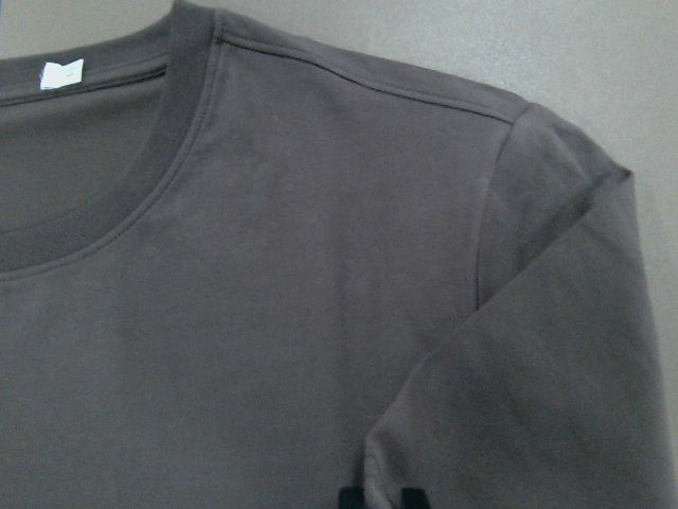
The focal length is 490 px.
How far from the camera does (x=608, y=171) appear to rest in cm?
18.6

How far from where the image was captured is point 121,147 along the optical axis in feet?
0.689

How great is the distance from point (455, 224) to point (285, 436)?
0.102 m

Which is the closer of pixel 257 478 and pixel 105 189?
pixel 257 478

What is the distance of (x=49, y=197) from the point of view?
0.688ft

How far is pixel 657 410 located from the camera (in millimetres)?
156

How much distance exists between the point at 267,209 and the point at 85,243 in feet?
0.256

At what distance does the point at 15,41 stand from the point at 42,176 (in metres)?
0.070

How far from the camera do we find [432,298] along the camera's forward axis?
0.184 m

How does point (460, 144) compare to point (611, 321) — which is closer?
point (611, 321)

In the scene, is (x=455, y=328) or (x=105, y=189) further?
(x=105, y=189)

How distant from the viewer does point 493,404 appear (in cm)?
16.8

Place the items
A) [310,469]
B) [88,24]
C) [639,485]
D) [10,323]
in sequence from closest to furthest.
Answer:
1. [639,485]
2. [310,469]
3. [10,323]
4. [88,24]

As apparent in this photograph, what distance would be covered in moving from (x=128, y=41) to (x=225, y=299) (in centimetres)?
12.6

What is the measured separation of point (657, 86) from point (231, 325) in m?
0.190

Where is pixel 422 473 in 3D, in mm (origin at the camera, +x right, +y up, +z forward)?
(27, -74, 165)

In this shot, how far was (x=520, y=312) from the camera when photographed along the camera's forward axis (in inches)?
6.82

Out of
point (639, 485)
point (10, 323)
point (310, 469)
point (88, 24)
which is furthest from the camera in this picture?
point (88, 24)

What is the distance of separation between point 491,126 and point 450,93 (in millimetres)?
21

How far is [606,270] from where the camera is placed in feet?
0.566

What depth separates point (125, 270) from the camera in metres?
0.199

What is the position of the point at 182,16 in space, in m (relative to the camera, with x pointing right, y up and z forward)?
(-0.070, 0.105, 0.218)

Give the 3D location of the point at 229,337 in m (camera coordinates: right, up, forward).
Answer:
(-0.043, -0.033, 0.189)
